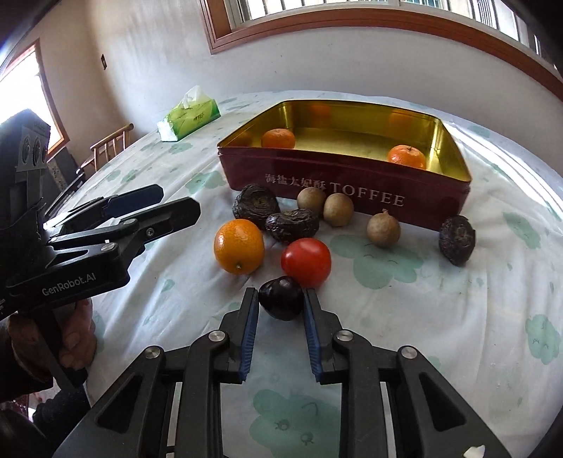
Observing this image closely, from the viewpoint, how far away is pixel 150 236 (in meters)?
0.105

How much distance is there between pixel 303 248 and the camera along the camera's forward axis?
12.7 centimetres

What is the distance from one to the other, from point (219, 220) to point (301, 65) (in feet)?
2.292

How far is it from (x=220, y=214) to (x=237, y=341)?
0.146 meters

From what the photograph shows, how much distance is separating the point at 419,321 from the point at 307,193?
124 millimetres

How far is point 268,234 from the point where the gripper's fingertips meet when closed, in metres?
0.061

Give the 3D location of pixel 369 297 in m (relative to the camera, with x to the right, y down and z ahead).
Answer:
(0.056, 0.036, 0.124)

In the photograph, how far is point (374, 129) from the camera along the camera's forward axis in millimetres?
264

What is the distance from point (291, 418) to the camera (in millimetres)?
86

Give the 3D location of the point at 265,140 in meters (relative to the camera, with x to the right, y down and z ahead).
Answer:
(-0.018, -0.122, 0.245)

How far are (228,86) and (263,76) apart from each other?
21.5 cm

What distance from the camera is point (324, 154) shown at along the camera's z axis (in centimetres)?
15.0

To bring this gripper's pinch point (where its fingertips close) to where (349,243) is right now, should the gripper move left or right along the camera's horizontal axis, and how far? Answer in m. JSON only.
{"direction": "right", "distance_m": 0.050}

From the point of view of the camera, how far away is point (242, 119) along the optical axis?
0.409 meters

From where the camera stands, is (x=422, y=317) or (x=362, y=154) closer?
(x=422, y=317)

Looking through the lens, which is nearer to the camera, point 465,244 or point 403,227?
point 465,244

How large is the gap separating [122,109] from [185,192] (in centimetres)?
251.3

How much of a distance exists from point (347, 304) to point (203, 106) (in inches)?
19.94

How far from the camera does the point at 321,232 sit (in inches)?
6.50

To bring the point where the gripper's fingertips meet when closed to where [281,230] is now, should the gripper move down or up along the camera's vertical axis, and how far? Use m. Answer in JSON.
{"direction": "up", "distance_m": 0.043}

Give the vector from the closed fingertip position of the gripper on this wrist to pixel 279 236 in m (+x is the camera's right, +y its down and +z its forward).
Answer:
(-0.001, -0.039, 0.017)

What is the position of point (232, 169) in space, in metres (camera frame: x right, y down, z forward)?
(-0.049, -0.071, 0.206)

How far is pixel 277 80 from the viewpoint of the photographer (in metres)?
0.656

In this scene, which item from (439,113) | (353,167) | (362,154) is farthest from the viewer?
(439,113)

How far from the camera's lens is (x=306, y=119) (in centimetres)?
29.9

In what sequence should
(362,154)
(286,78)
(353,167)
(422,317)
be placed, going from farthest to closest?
(286,78) → (362,154) → (353,167) → (422,317)

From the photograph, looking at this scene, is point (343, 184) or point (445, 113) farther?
point (445, 113)
